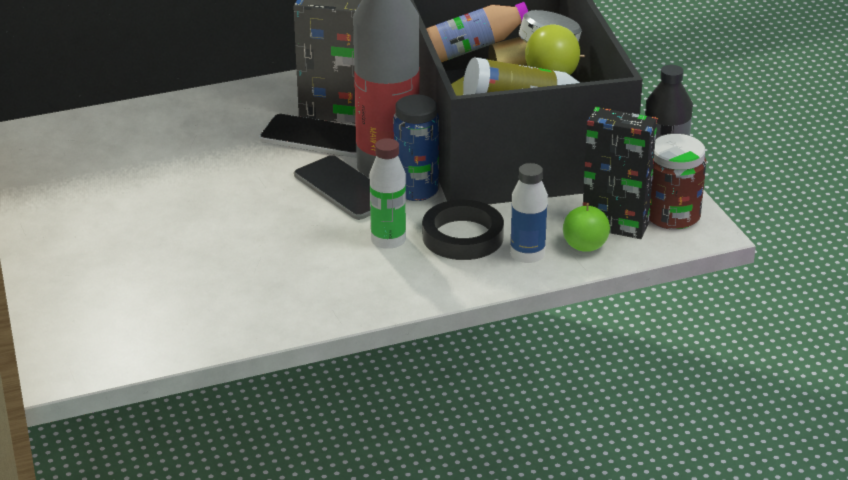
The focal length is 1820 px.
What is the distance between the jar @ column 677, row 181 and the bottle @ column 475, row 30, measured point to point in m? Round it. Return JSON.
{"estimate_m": 0.4}

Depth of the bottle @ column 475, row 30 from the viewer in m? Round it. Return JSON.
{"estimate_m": 2.6}

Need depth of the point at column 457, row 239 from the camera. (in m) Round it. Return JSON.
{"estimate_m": 2.4}

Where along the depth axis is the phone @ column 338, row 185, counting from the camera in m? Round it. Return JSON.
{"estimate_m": 2.5}

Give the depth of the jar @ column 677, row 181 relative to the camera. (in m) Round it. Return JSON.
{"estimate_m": 2.4}

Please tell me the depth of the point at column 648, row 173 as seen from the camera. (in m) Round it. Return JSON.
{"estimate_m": 2.3}

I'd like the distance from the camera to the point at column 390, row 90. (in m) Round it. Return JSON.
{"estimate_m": 2.4}

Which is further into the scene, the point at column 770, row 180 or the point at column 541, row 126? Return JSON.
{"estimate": "point at column 770, row 180"}

